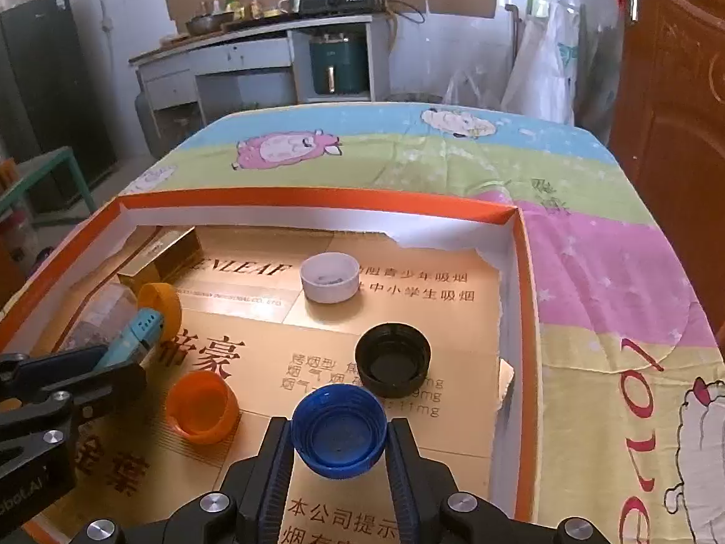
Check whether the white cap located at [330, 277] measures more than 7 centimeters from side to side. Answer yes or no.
No.
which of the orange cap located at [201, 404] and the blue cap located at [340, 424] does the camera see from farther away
The orange cap.
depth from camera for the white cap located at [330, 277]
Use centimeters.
About 19.5 centimeters.
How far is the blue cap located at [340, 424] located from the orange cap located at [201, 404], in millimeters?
About 67 millimeters.
